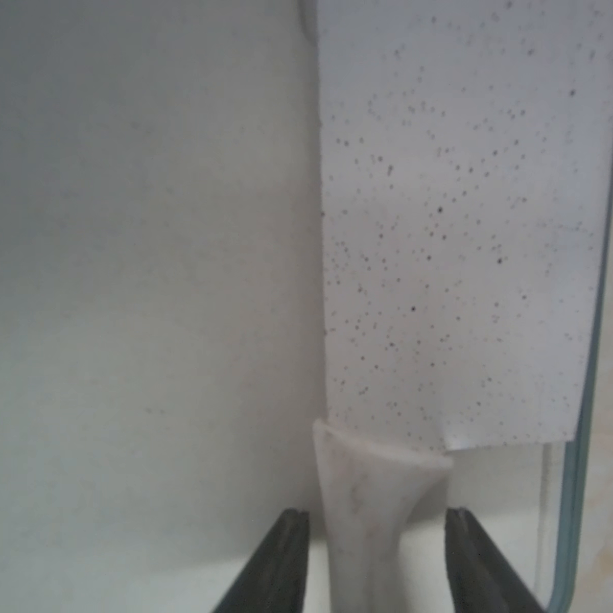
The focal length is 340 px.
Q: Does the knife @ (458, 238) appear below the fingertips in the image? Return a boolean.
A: false
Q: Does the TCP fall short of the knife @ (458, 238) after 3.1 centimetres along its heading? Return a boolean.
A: false
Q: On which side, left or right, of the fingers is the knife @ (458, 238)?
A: right
